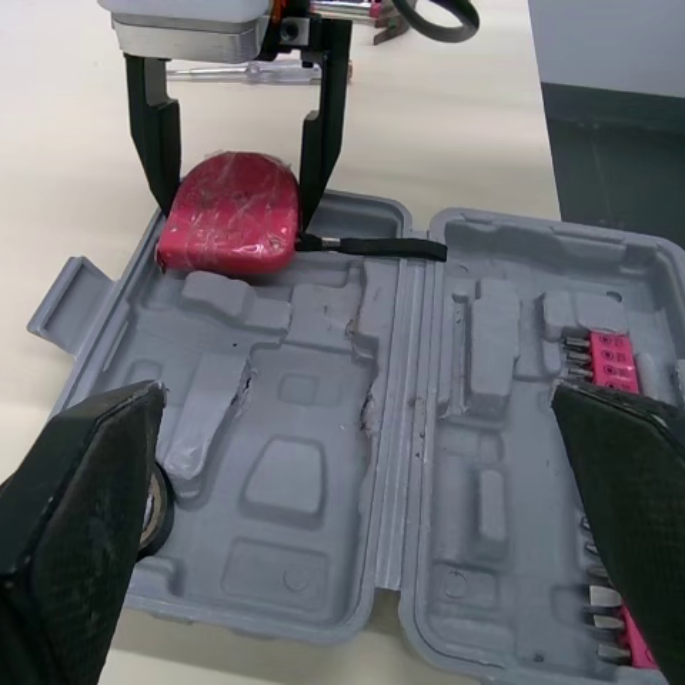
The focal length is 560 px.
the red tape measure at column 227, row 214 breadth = 5.7cm
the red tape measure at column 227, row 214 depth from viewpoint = 24.0cm
